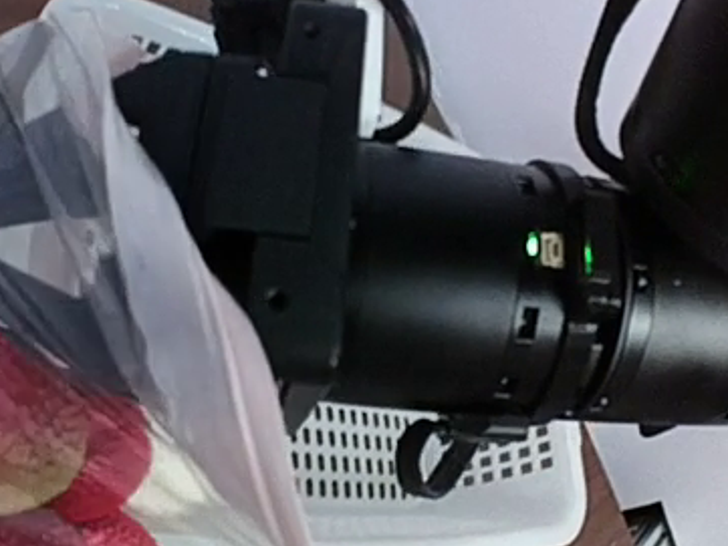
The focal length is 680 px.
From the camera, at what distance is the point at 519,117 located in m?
0.680

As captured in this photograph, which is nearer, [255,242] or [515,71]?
[255,242]

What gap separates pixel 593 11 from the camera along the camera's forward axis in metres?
0.607

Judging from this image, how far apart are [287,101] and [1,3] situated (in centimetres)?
38.8

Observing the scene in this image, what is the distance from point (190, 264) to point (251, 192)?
0.013m

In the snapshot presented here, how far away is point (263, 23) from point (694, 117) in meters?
0.098

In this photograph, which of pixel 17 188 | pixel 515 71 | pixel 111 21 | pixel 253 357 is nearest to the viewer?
pixel 253 357

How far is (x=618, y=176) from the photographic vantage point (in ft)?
0.435

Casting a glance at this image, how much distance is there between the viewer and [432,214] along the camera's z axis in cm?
11.8

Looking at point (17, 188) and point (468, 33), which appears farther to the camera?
point (468, 33)

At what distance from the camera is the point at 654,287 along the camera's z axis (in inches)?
4.77

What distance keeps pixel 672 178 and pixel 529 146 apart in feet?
1.939

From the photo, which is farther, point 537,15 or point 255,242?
point 537,15

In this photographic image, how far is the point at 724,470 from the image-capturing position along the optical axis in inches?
23.34

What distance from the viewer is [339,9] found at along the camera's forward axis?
10.3 centimetres

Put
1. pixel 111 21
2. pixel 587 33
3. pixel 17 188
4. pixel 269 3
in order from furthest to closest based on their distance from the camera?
1. pixel 587 33
2. pixel 111 21
3. pixel 269 3
4. pixel 17 188

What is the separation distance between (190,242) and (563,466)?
1.191 feet

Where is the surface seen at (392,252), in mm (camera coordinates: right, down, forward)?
(5, -3, 115)

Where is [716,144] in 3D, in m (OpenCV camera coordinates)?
(0.059, -0.021, 0.101)

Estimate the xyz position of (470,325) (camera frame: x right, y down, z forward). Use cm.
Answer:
(1.9, 0.9, 11.9)

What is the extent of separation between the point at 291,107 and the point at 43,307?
58mm

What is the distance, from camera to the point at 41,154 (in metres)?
0.113

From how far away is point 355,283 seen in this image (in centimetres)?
11.4
